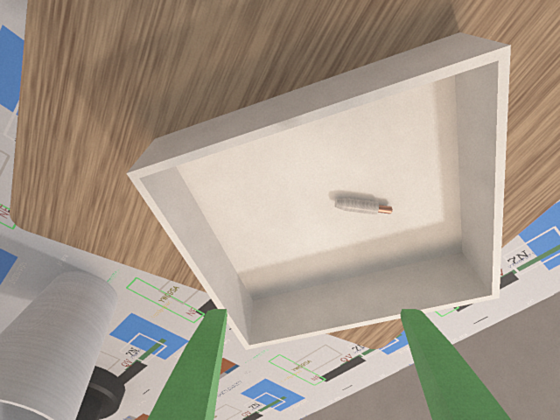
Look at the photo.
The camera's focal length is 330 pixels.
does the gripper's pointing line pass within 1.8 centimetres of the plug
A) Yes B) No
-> B
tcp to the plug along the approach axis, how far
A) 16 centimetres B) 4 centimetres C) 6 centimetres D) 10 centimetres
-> D
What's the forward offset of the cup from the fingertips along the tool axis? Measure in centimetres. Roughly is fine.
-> 4 centimetres
